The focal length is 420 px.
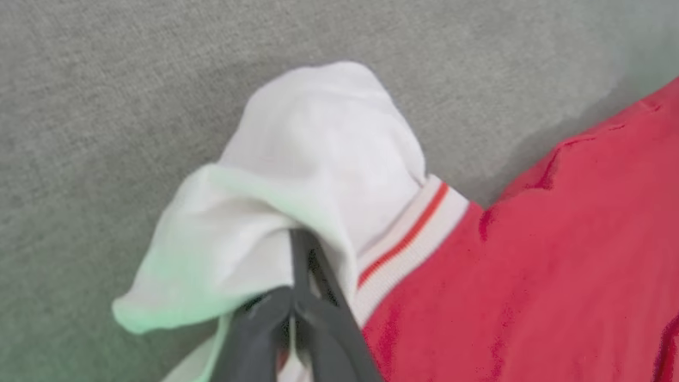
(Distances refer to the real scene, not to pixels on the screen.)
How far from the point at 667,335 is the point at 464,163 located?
183 millimetres

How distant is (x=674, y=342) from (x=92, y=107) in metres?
0.34

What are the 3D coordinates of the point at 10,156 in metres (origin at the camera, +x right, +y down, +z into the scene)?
(-0.099, -0.010, 0.117)

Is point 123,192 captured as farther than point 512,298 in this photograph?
No

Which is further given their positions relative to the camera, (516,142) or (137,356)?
(516,142)

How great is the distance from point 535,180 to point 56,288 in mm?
219

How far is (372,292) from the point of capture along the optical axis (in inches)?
6.33

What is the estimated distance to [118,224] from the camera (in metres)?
0.13

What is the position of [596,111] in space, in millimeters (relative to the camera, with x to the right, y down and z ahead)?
(163, -52, 290)

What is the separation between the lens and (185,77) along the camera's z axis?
14.9 centimetres

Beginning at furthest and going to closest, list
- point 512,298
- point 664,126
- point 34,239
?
1. point 664,126
2. point 512,298
3. point 34,239

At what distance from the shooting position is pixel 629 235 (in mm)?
262

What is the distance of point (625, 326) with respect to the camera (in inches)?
9.81

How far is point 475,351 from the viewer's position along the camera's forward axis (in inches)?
7.27

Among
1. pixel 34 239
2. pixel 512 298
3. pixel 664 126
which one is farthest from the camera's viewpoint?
pixel 664 126

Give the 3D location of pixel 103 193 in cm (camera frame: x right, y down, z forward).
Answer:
(-7.5, 0.1, 12.8)

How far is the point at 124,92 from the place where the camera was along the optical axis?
13.7 cm

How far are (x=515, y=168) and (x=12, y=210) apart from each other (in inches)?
8.69

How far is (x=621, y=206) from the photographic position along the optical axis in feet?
0.86

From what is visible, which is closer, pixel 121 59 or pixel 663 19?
pixel 121 59

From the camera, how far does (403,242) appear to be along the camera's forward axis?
0.17m

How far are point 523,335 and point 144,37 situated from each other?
0.20 m

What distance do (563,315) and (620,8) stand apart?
0.877 ft
